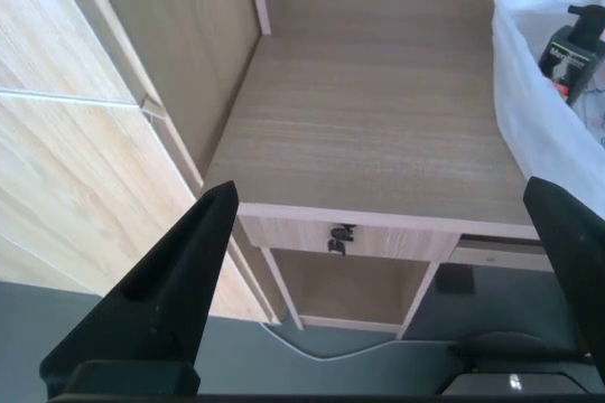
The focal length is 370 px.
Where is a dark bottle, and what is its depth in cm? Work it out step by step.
Location: (575, 54)
Edges: (553, 36), (600, 63)
Apparent size = √((600 - 553)² + (63 - 36)²) = 54 px
Real size ≈ 6.2 cm
Depth = focal length · real size / apparent size = 370 · 6.2 / 54 = 42.5 cm
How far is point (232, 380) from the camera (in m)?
1.001
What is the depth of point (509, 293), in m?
1.130
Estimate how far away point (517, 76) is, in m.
0.417
